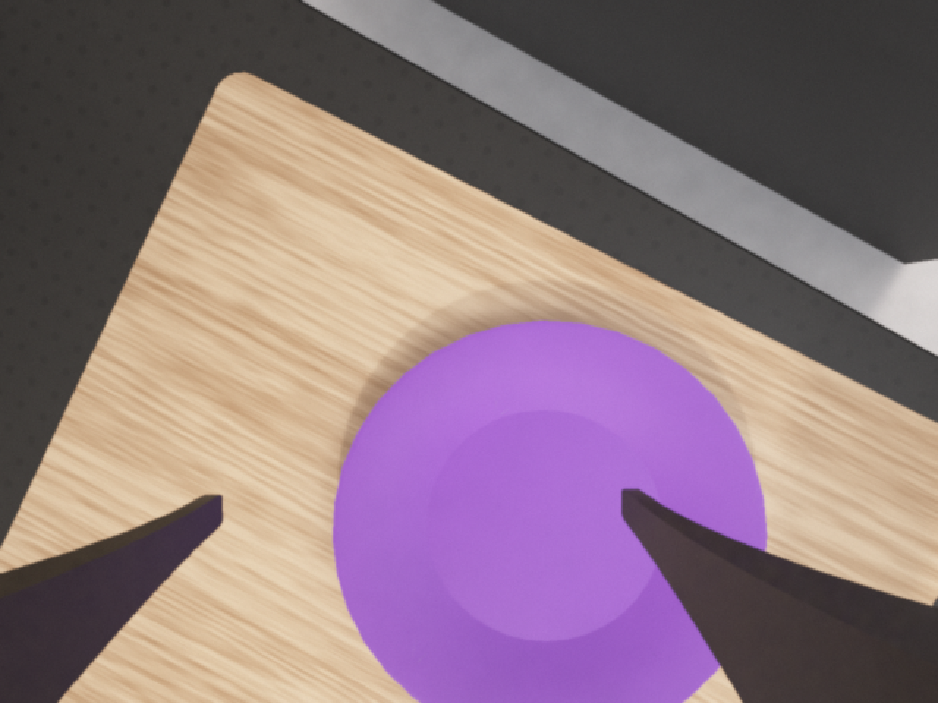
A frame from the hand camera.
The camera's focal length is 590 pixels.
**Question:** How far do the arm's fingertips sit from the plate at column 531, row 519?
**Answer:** 15.5 cm.

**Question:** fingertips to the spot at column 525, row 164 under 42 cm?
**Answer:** Yes.

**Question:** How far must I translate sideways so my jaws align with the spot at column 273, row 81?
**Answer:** 8.5 cm left.

